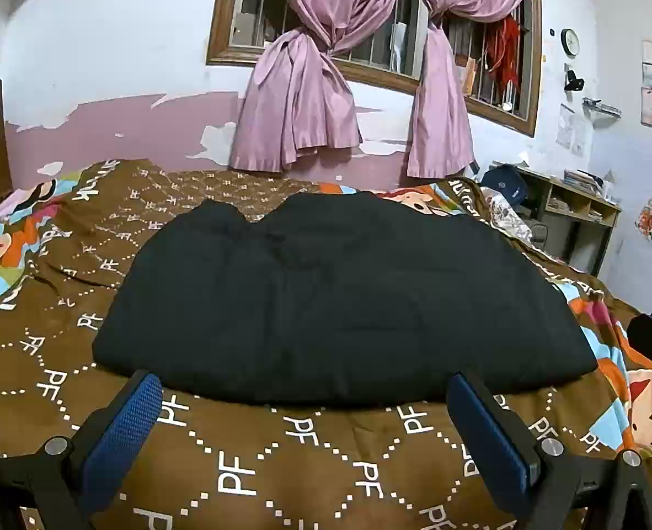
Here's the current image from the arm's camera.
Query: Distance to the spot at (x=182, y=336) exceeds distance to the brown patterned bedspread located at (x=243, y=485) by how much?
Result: 48 millimetres, approximately.
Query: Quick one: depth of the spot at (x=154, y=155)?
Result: Roughly 1110 millimetres from the viewpoint.
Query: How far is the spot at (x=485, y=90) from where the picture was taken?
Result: The camera is 1476 millimetres from the spot at (x=485, y=90).
